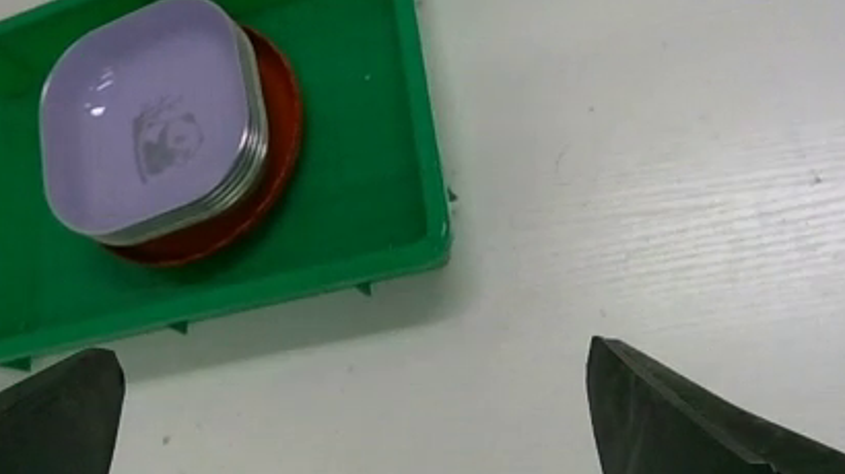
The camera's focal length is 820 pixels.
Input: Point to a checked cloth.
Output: Not in frame.
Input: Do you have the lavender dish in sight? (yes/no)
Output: Yes.
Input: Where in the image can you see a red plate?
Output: (271,165)
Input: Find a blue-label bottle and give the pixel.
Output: Not found.
